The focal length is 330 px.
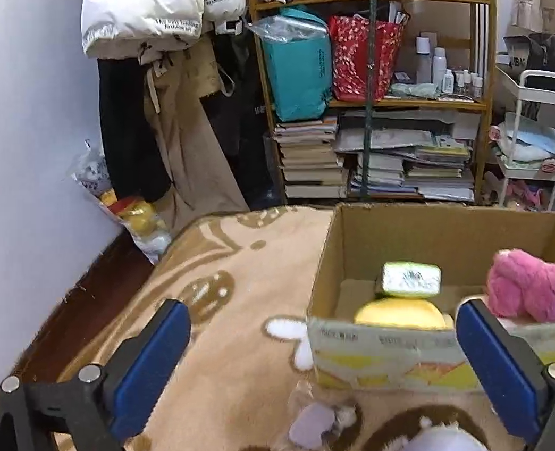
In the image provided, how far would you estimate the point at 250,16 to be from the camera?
0.797 m

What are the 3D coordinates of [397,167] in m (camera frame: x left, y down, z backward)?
(-0.384, -0.187, -0.993)

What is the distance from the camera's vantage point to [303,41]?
2.500ft

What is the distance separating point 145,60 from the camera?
2.468 feet

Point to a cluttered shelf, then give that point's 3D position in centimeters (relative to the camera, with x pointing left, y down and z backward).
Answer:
(371,1), at (-22.1, -56.8, -66.8)

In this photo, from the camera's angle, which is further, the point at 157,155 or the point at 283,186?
the point at 283,186

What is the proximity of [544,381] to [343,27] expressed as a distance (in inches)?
36.43

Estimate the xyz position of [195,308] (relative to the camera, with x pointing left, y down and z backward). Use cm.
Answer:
(10.4, 10.3, -39.4)

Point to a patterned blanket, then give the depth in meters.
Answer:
(233, 283), 0.413 meters

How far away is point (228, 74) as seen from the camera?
1.008m

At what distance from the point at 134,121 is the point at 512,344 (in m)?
0.968

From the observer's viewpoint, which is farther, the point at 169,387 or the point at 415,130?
the point at 415,130

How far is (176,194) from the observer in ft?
3.467

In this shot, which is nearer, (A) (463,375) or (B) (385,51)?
(A) (463,375)

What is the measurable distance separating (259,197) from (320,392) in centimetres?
99.8

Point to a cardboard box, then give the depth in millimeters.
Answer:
(440,235), 300 millimeters

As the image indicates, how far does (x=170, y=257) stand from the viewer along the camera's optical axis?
51.1cm

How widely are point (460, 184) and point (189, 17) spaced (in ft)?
3.090

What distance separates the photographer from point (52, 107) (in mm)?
818

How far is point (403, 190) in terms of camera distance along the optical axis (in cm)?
101.7
